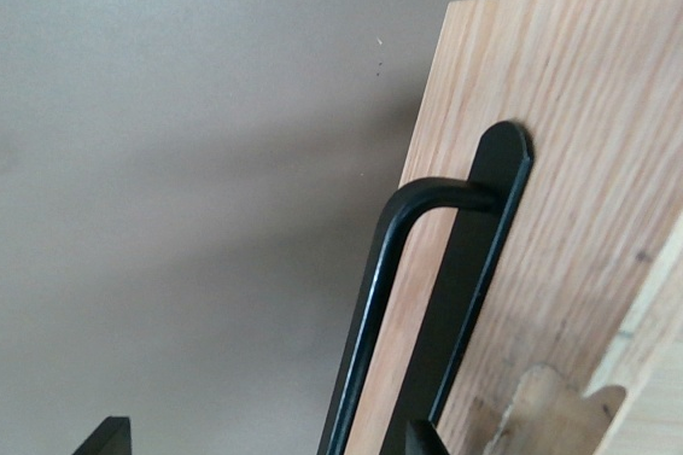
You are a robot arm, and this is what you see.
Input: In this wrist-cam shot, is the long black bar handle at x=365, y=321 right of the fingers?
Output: yep
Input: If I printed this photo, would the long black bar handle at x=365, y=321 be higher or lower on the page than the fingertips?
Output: higher
